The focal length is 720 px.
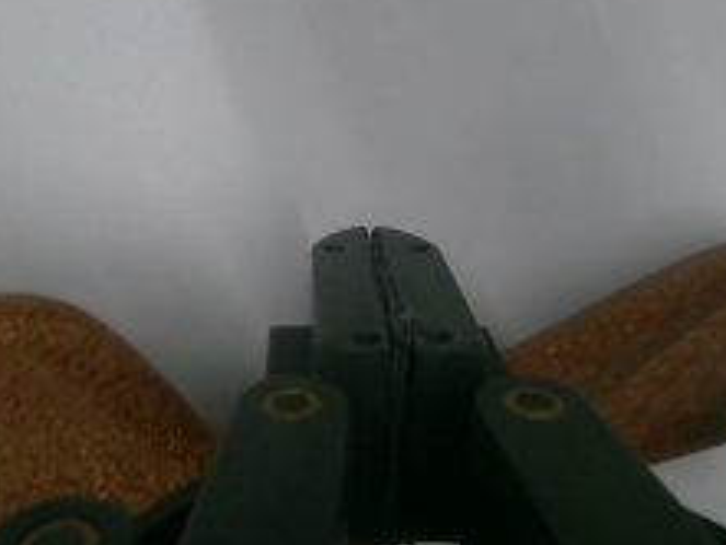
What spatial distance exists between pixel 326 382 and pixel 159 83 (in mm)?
68

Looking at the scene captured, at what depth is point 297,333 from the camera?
9.0cm

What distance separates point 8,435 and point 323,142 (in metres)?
0.067

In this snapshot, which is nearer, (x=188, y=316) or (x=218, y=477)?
(x=218, y=477)

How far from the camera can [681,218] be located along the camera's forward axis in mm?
132

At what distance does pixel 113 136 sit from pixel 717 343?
0.321ft

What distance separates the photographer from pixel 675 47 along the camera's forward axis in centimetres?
13.2

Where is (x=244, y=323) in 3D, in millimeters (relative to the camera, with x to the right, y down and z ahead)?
(-20, 9, 120)

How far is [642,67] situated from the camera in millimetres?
131

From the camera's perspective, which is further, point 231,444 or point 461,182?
point 461,182

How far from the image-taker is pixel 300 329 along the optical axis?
0.091 meters

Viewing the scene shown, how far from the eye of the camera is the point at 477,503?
0.074 m

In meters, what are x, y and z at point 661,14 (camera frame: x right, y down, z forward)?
(0.054, -0.047, 0.132)

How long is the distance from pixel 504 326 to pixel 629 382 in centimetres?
2.9

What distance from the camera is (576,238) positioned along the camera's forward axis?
12.9cm

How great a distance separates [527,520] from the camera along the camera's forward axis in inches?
2.41

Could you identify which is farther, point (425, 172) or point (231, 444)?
point (425, 172)
